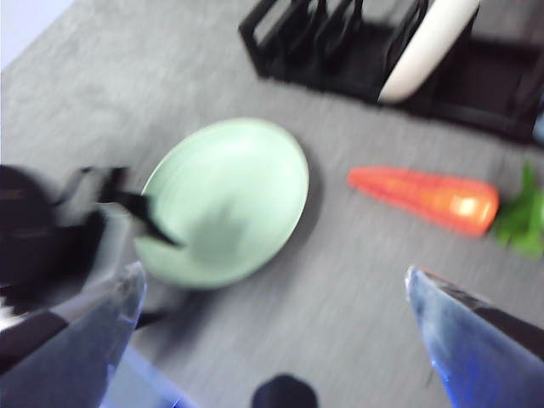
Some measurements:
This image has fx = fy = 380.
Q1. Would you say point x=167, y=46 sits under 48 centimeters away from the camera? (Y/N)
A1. N

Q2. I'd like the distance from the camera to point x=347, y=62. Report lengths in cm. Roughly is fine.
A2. 48 centimeters

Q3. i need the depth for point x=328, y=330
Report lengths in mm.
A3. 339 millimeters

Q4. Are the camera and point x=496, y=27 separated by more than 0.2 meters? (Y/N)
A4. Y

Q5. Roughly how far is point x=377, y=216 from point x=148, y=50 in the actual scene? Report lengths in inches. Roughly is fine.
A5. 19 inches

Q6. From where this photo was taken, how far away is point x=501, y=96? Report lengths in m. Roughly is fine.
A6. 0.40 meters

